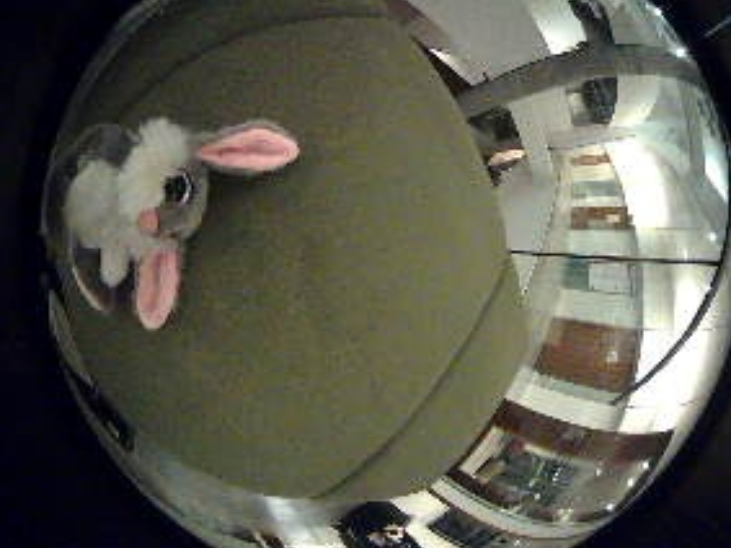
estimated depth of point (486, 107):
272.4 centimeters.
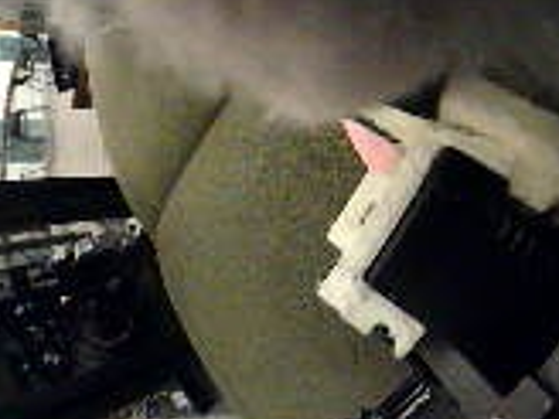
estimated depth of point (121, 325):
50.9 centimeters.
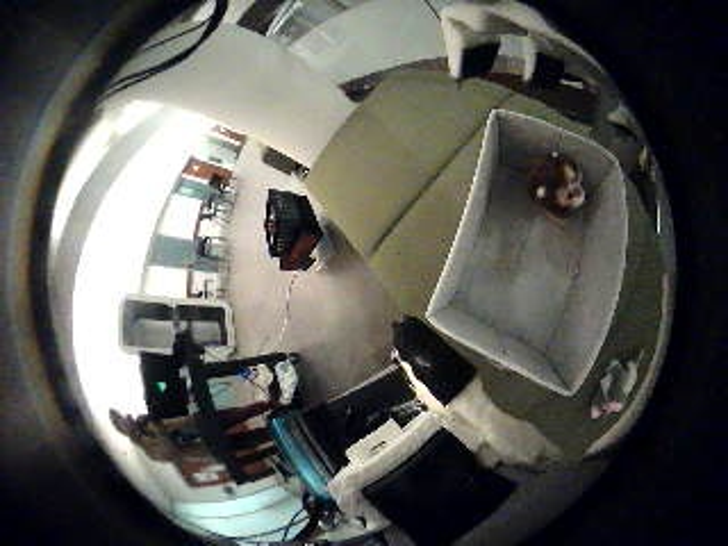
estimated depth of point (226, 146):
409.2 centimeters.
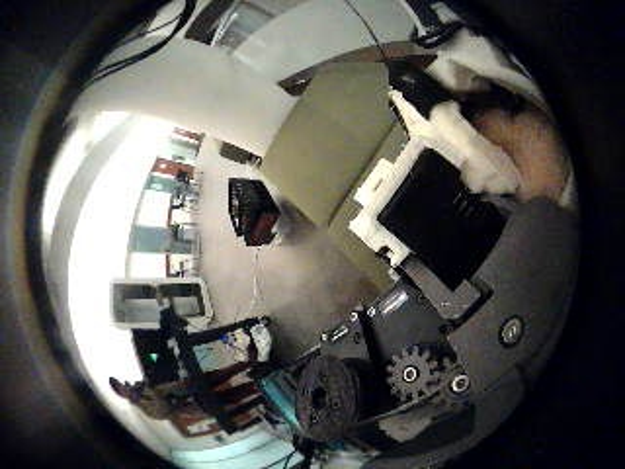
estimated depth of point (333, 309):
95.2 centimeters.
